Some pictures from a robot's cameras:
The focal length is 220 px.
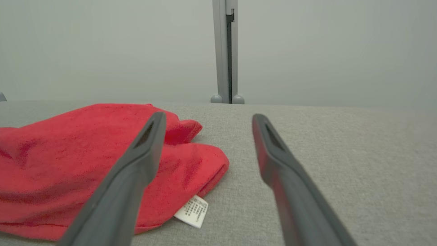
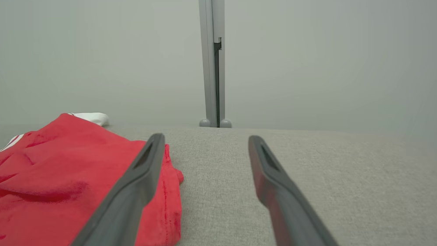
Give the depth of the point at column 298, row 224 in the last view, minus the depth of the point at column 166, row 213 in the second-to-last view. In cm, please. -13.7 cm.
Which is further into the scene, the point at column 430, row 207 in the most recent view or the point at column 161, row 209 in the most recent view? The point at column 430, row 207 in the most recent view.
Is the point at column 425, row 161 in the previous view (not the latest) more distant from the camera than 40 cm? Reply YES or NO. NO.
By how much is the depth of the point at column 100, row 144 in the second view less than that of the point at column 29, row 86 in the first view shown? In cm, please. 53.3 cm.
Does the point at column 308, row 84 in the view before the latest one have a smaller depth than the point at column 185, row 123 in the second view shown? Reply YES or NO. YES.
